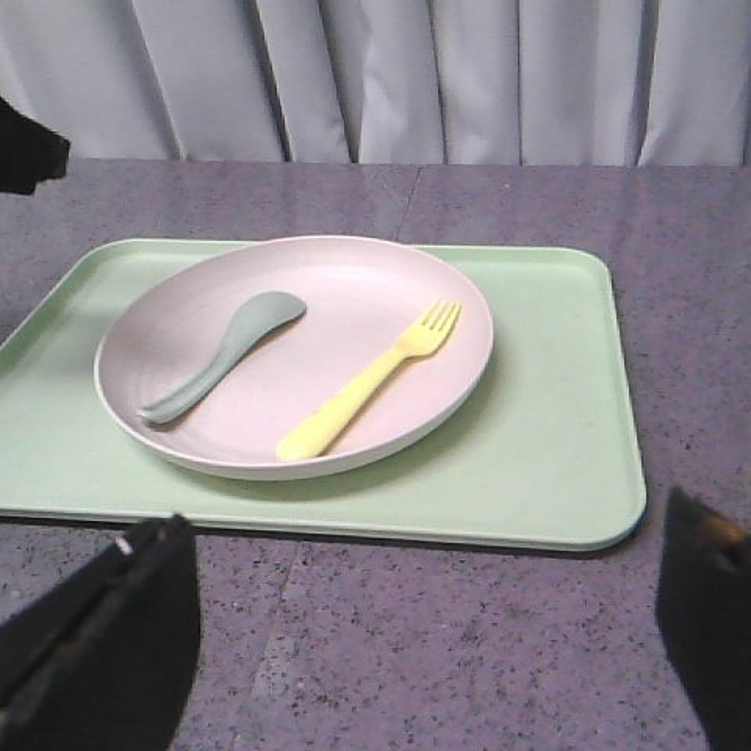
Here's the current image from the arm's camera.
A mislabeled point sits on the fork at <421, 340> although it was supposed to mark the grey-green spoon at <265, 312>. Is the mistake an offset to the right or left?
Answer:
right
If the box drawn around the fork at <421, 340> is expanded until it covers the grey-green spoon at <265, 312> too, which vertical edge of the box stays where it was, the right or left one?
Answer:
right
